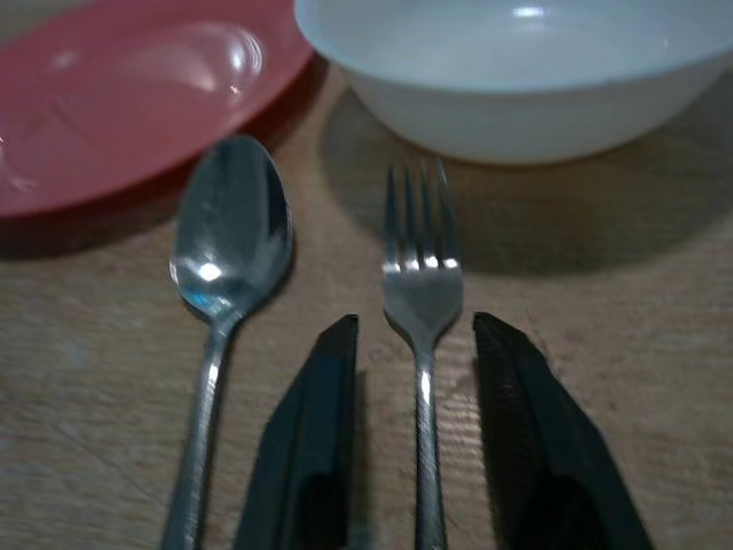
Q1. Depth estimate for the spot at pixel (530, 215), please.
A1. ~13.9 cm

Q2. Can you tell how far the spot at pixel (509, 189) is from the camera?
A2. ~14.6 cm

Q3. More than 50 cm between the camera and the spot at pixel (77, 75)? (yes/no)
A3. no

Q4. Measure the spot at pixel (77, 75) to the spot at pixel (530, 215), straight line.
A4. ~23.8 cm

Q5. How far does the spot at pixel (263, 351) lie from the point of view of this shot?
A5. ~12.7 cm

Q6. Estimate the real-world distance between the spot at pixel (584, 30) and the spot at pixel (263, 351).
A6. ~18.0 cm

